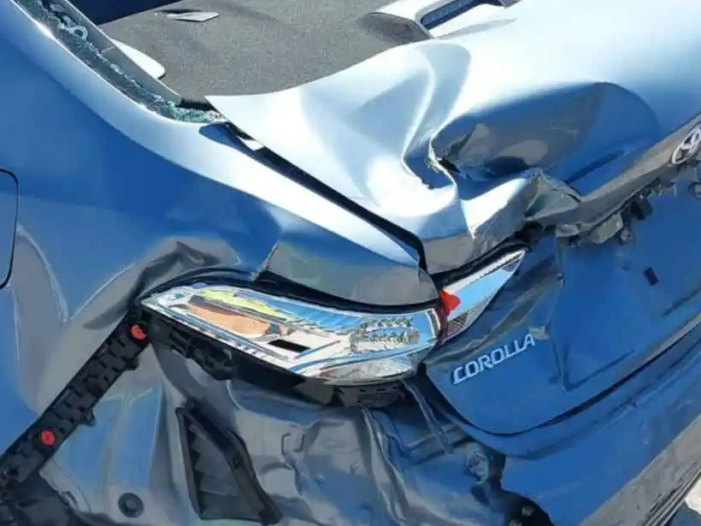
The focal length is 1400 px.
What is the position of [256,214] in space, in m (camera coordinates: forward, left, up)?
(2.13, 0.14, 0.07)

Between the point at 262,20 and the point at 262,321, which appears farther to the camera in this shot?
the point at 262,20

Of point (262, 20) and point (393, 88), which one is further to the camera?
point (262, 20)

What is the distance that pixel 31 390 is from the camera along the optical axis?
2.28 meters

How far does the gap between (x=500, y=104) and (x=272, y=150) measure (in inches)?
16.3

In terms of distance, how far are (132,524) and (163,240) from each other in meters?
0.49

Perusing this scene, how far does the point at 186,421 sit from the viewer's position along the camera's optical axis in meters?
2.21

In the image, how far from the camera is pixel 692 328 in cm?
272

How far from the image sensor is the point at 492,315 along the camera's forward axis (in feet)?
7.55

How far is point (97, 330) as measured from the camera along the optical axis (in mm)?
2217

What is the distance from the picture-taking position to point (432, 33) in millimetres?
2806

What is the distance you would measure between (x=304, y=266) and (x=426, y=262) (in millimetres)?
186

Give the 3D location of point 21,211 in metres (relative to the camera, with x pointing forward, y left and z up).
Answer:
(2.26, 0.54, 0.08)

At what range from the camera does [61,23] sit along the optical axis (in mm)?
2411

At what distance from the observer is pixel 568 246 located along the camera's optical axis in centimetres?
248

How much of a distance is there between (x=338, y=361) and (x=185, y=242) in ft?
0.98

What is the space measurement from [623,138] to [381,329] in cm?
65

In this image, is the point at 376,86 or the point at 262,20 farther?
the point at 262,20

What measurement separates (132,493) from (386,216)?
617mm

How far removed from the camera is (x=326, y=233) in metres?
2.11

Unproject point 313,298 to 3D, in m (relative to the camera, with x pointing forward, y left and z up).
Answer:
(2.12, 0.06, -0.05)
